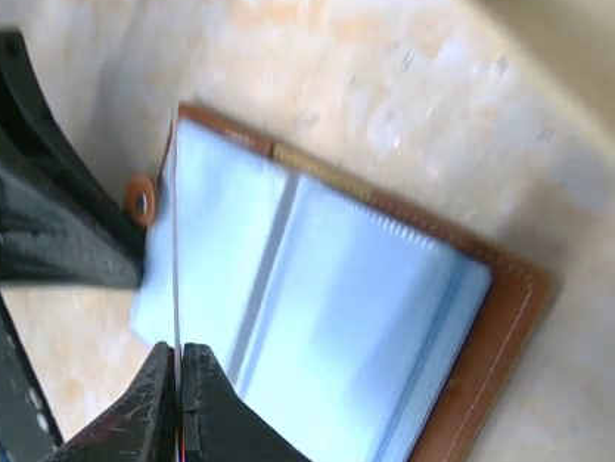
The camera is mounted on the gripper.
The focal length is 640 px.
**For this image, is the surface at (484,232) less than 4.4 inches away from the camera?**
No

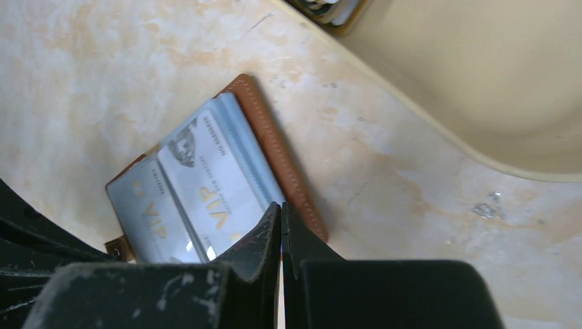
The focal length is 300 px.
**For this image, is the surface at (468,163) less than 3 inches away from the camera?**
No

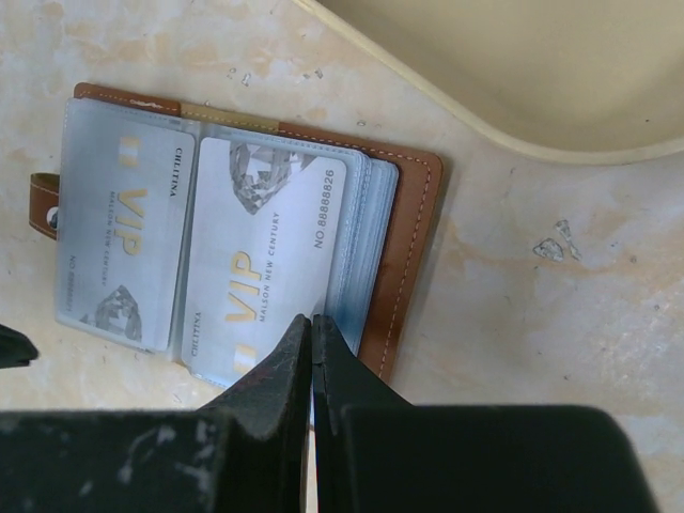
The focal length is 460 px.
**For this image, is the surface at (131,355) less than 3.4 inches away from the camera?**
No

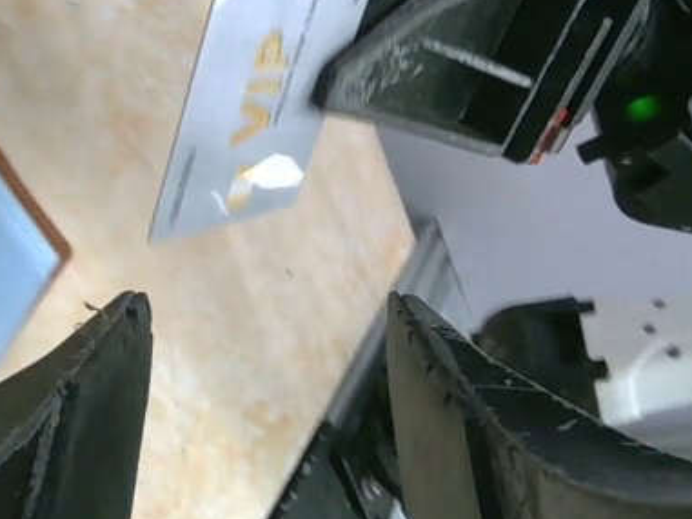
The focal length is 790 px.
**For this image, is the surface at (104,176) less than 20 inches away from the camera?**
Yes

